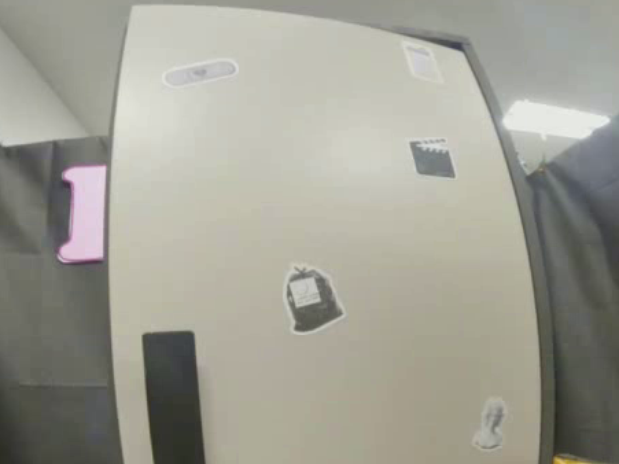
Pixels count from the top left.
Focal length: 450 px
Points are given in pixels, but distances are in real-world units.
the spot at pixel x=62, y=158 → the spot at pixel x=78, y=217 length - 21.4 centimeters
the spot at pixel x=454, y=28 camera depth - 189.8 centimeters
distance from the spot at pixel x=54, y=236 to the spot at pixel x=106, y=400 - 46.3 centimeters
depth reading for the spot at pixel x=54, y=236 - 93.0 centimeters
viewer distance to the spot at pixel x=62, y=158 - 102.1 centimeters
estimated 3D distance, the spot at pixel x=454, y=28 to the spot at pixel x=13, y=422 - 243.1 centimeters
